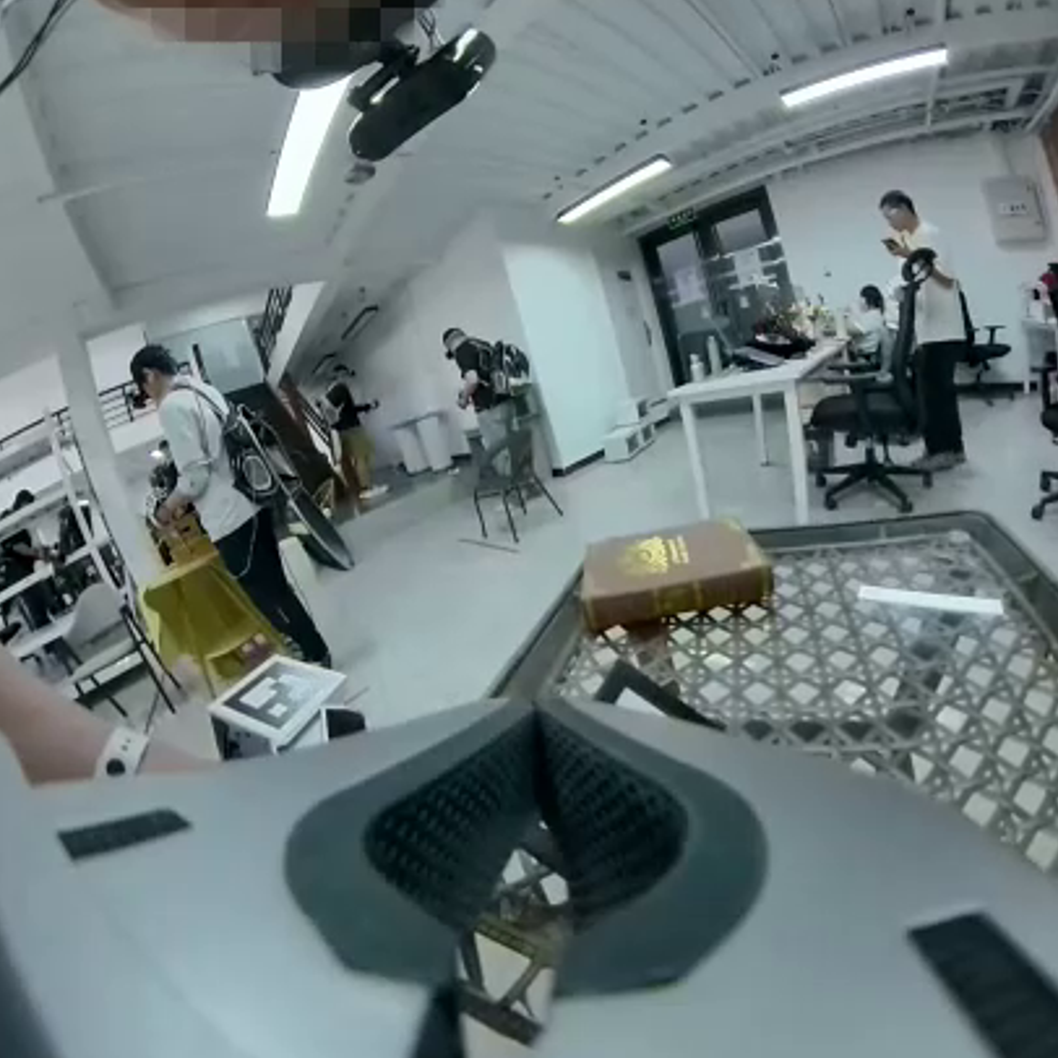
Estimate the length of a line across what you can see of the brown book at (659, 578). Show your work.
Physical size ≈ 21.8 cm
Opposite edges: (581, 593), (766, 558)
Size in the image = √((766 − 581)² + (593 − 558)²) = 188 px
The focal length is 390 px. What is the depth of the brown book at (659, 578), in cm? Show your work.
Distance = focal length × physical size / size in the image = 390 × 21.8 / 188 = 45.2 cm
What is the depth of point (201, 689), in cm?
182.8
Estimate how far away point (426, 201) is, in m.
2.969
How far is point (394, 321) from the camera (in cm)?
494.7
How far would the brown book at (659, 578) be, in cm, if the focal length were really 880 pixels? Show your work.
Distance = focal length × physical size / size in the image = 880 × 21.8 / 188 = 102.0 cm
